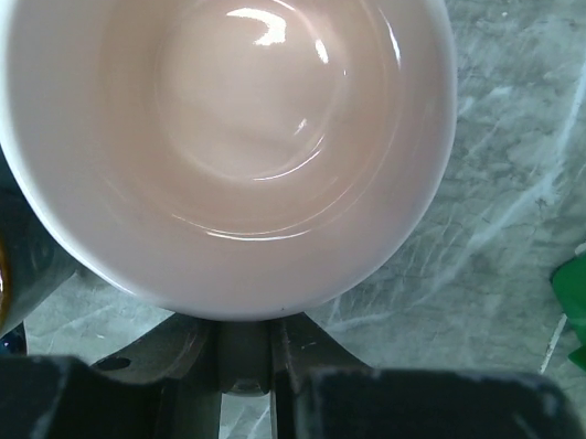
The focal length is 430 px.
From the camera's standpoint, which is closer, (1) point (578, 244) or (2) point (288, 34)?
(2) point (288, 34)

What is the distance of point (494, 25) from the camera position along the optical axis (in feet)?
0.573

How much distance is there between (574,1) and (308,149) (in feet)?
0.401

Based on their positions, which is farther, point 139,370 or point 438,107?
point 438,107

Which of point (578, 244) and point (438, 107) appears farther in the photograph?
point (578, 244)

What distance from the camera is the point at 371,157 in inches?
4.66

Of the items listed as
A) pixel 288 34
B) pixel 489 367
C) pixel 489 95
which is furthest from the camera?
pixel 489 367

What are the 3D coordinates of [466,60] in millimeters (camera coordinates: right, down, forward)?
(69, -63, 177)

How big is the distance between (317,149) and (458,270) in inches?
3.73

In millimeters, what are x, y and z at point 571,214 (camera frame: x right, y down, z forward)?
(123, -2, 197)

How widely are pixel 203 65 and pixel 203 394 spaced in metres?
0.110

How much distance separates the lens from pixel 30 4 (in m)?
0.082

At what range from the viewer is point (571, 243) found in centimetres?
20.0

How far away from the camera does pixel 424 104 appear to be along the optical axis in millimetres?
102

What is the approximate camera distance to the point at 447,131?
98 millimetres

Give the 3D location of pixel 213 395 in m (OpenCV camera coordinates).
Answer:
(-0.018, 0.040, 0.096)

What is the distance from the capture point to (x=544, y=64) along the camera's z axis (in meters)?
0.180

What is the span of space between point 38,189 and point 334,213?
7.0 centimetres

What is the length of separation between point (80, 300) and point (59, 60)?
12.5 centimetres

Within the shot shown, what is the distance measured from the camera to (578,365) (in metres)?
0.201

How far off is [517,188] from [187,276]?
6.09 inches

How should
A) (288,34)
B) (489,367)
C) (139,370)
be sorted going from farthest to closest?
(489,367) → (288,34) → (139,370)

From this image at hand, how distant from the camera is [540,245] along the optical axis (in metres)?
0.199
